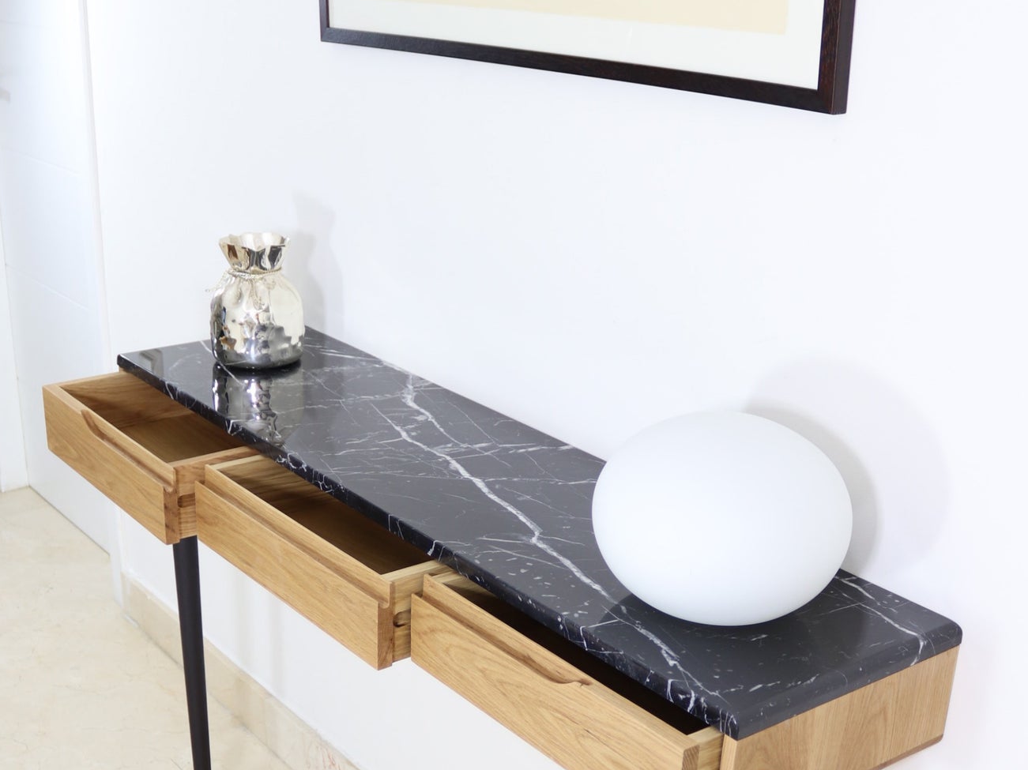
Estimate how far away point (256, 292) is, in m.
1.98
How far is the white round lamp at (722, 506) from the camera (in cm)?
125.0
